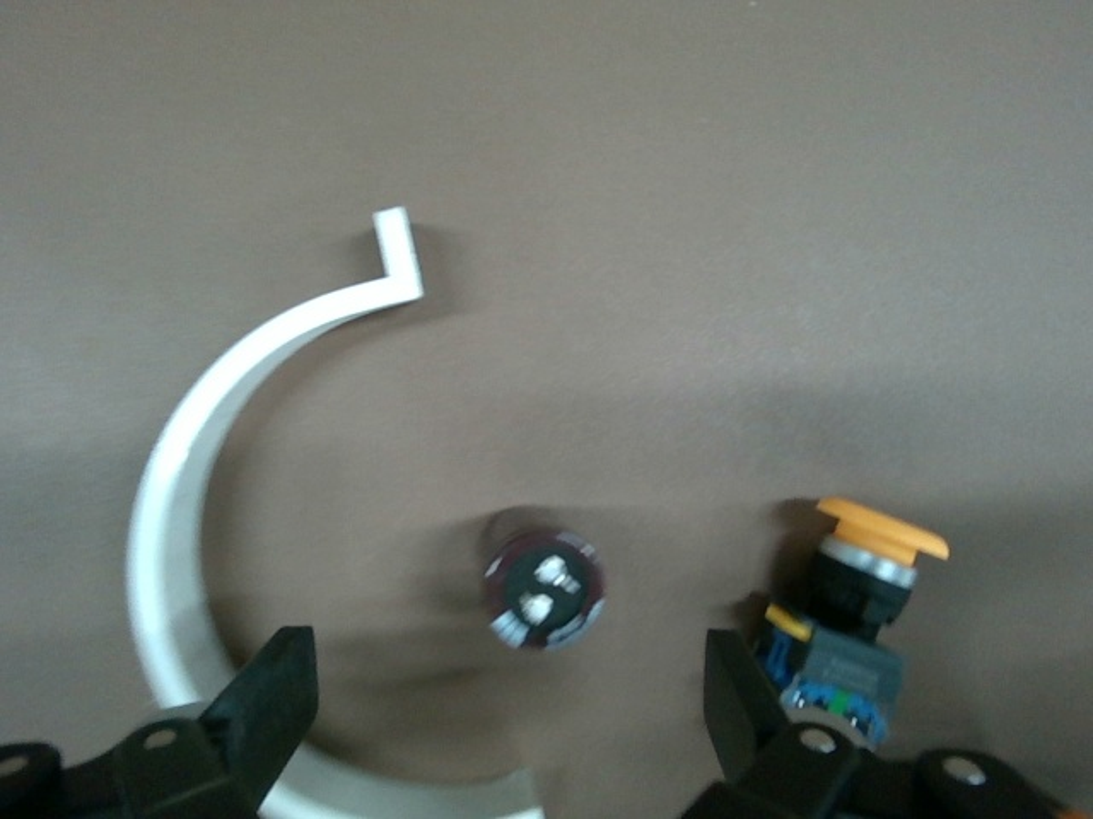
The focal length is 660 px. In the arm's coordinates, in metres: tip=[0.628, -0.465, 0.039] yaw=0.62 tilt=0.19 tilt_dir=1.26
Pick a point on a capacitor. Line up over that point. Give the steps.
Capacitor: at (543, 591)
Spot straight below the gripper: (499, 624)
Gap right in the picture ≈ 0.007 m
Gap up in the picture ≈ 0.020 m
Picture right, in the arm's axes = (cos(yaw), sin(yaw)) = (cos(0.62), sin(0.62)) = (0.814, 0.581)
Picture up, in the arm's axes = (-sin(yaw), cos(yaw)) = (-0.581, 0.814)
Move = gap right × picture right + gap up × picture up = 0.007 × (0.814, 0.581) + 0.020 × (-0.581, 0.814) = (-0.006, 0.020) m
Target = tip + move = (0.628, -0.465) + (-0.006, 0.020) = (0.622, -0.445) m
Distance to move = √((-0.006)² + 0.020²) = 0.021 m
Lined up before moving (within 0.02 m)? 0.021 ≥ 0.02, so no
